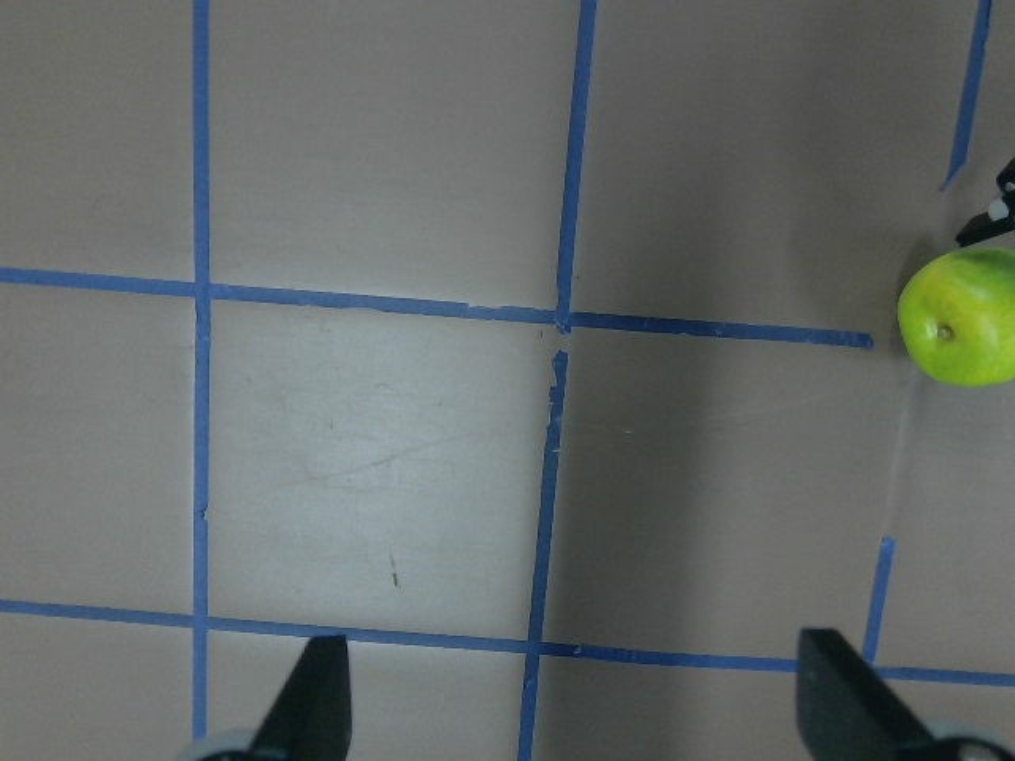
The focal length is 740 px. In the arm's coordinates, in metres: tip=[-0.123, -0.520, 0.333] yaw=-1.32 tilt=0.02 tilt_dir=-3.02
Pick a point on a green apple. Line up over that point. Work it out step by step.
Green apple: at (957, 305)
Going straight down, the gripper lands at: (535, 401)
Gap right in the picture ≈ 0.242 m
Gap up in the picture ≈ 0.061 m
Picture right, in the arm's axes = (cos(yaw), sin(yaw)) = (cos(-1.32), sin(-1.32)) = (0.248, -0.969)
Picture up, in the arm's axes = (-sin(yaw), cos(yaw)) = (0.969, 0.248)
Move = gap right * picture right + gap up * picture up = 0.242 * (0.248, -0.969) + 0.061 * (0.969, 0.248) = (0.119, -0.219) m
New position = tip + move = (-0.123, -0.520) + (0.119, -0.219) = (-0.004, -0.739) m
Length of the move = sqrt(0.119^2 + (-0.219)^2) = 0.249 m
Lined up before the move (within 0.02 m)? 0.249 >= 0.02, so no
